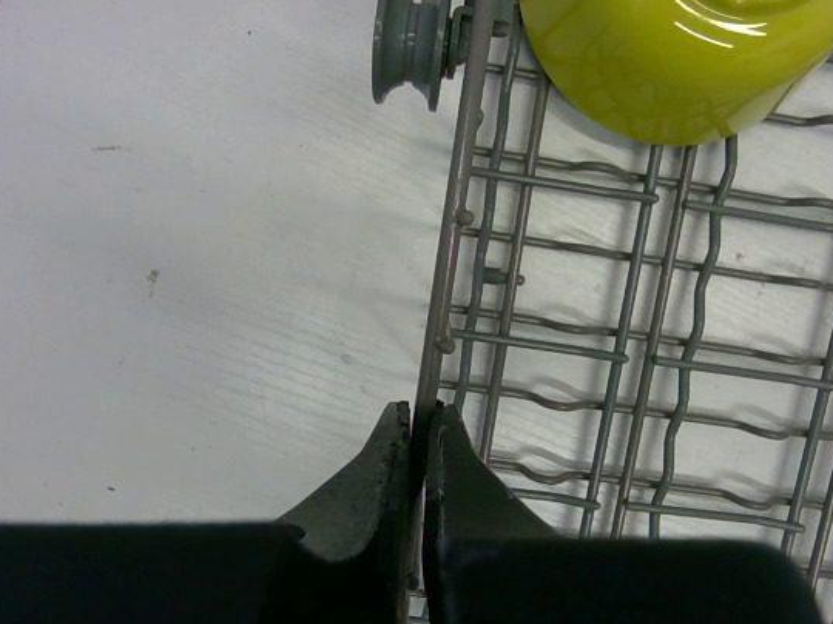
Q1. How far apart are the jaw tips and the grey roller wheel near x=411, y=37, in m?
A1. The gap is 0.094 metres.

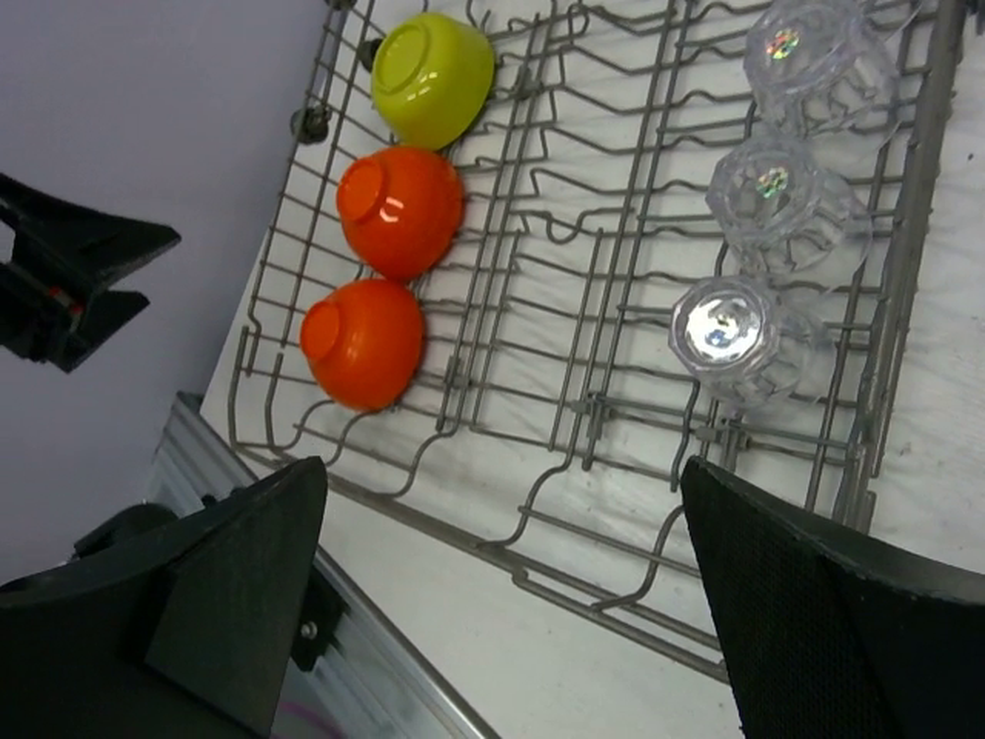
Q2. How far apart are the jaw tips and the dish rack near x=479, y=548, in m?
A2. The gap is 0.199 metres.

